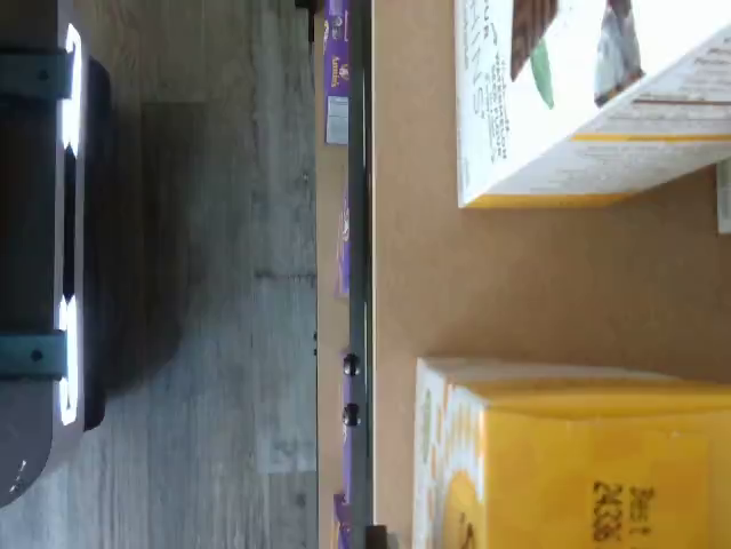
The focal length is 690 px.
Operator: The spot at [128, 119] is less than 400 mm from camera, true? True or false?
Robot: false
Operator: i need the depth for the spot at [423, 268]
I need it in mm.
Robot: Somewhere near 238 mm.
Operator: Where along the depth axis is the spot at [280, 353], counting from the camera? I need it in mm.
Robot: Roughly 959 mm from the viewpoint.
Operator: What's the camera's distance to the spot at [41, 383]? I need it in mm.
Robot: About 575 mm from the camera.
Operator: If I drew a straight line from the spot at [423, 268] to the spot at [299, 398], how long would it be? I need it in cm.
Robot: About 75.0 cm apart.
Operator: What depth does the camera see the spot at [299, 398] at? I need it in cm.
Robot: Around 96.0 cm.
